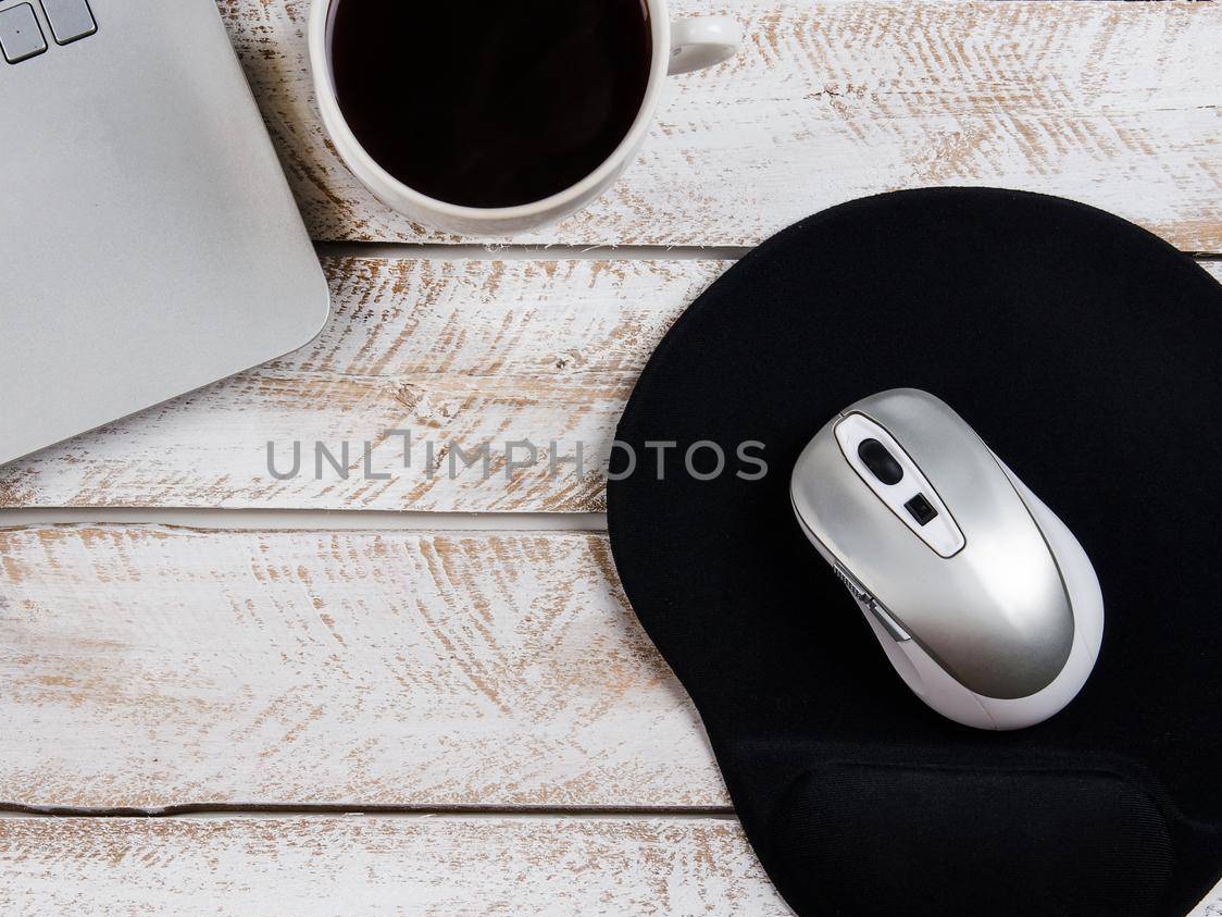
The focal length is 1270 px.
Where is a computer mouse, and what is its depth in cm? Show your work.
Pixel: (952, 559)
Opposite edges: (837, 417), (1063, 706)
Apparent size = √((1063 − 837)² + (706 − 417)²) = 367 px
Actual size ≈ 10.3 cm
Depth = focal length × actual size / apparent size = 1270 × 10.3 / 367 = 35.6 cm
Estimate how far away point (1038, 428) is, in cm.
39.7
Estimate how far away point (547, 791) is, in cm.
41.4
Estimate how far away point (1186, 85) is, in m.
0.41
